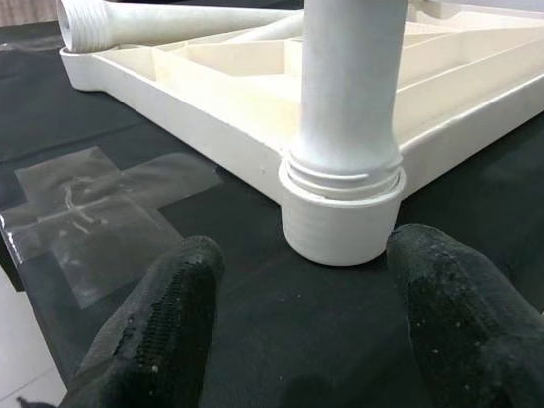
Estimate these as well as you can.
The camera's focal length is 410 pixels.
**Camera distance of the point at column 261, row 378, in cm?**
That's 13.5 cm.

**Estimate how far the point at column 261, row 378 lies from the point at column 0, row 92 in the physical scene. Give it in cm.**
roughly 37.7 cm

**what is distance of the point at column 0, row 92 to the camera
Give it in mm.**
I'd estimate 370 mm.

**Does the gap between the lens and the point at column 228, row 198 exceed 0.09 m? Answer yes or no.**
Yes

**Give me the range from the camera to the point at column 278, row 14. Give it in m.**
0.439 m or so.

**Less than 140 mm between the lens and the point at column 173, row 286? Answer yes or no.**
Yes

